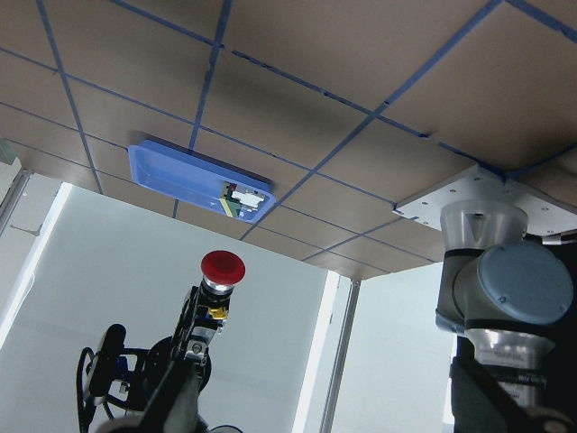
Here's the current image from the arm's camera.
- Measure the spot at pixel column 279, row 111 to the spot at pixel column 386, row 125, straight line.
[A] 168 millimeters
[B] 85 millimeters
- A
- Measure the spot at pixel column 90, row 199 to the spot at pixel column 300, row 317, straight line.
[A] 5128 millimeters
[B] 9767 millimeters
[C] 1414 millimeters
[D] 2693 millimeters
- C
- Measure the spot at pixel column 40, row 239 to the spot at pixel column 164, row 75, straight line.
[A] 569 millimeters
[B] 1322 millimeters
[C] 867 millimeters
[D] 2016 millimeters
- D
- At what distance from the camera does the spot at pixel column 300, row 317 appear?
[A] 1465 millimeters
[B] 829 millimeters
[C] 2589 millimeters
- C
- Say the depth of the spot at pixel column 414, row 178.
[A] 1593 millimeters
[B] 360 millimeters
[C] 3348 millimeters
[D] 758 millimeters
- D
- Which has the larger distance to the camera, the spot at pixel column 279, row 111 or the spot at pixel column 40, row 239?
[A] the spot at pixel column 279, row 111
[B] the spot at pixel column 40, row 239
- B
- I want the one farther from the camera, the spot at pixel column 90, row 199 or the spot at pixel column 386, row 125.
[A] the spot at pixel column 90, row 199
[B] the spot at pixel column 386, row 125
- A
